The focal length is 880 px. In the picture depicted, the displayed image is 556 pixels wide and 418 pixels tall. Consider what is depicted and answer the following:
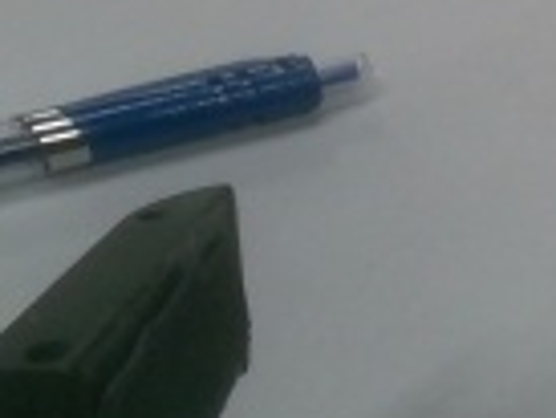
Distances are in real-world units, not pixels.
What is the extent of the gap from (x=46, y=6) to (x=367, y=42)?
7.0 centimetres

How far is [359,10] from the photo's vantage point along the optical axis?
0.642 feet

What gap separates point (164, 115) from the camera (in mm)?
171

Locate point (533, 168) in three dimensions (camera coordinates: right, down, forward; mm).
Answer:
(49, -8, 165)

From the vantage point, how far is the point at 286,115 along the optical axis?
17.6 centimetres

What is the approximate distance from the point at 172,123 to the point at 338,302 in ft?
0.155

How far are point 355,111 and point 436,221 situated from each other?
0.031m

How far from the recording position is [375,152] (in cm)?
17.1

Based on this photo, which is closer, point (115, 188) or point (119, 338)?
point (119, 338)

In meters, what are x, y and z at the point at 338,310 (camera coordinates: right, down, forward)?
(0.011, 0.017, 0.151)

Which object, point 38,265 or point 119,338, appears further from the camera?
point 38,265

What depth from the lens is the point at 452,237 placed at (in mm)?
157

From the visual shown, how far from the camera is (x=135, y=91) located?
0.173m

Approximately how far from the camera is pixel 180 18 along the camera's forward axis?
0.651 ft

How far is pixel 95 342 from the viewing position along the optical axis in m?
0.071

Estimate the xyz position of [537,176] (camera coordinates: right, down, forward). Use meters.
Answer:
(0.050, -0.006, 0.164)

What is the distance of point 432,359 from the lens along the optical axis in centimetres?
14.4

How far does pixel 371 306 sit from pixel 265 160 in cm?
3.8

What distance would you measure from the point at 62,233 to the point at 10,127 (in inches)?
0.83

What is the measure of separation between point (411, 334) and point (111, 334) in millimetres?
83
